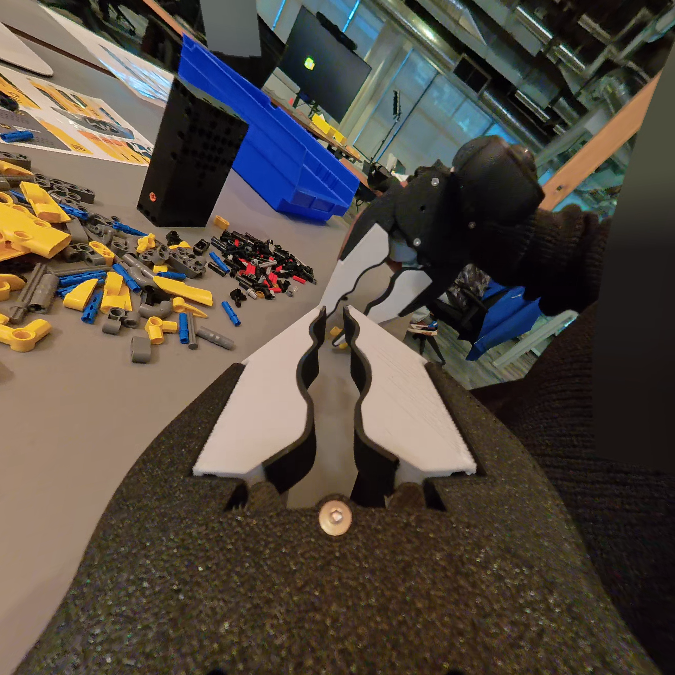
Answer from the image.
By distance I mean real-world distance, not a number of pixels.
Question: Kindly provide the distance between pixel (97, 188) and pixel (46, 529).
Answer: around 249 mm

Question: Work out how far pixel (46, 529) is from the camera's viewpoint.
Answer: around 96 mm

Question: depth from camera for pixel (97, 188)
Answer: around 230 mm

Question: So how far away from us is pixel (606, 30) in this picture?
Answer: around 2812 mm

